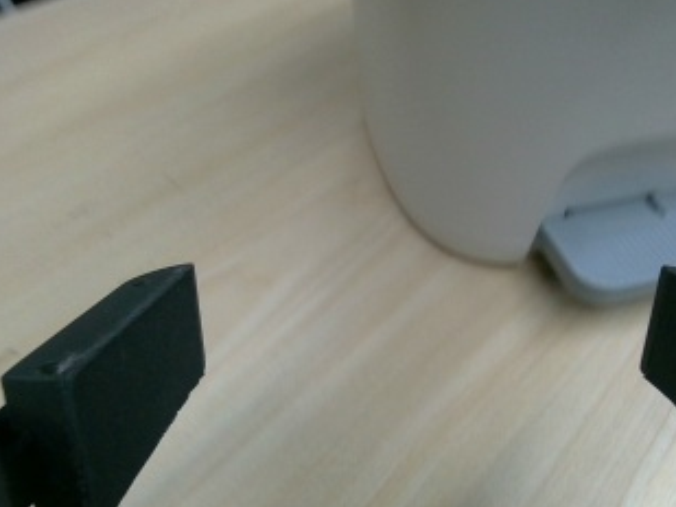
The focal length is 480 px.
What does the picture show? A robot gripper's two dark fingers are open over a pale wood-grain surface, near a light-coloured rounded container with a grey pedal-like piece at its base.
Measure the straight-line distance from the spot at x=62, y=470 to the foot pedal at pixel x=631, y=245. A rough figure will do. Answer in a sentence. It's about 190 mm.
i need the depth for the foot pedal at pixel x=631, y=245
A rough figure will do. Answer in a sentence. It's roughly 175 mm from the lens.
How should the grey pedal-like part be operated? Press down on it gently from above rather than pulling it sideways.
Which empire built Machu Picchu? The Inca Empire
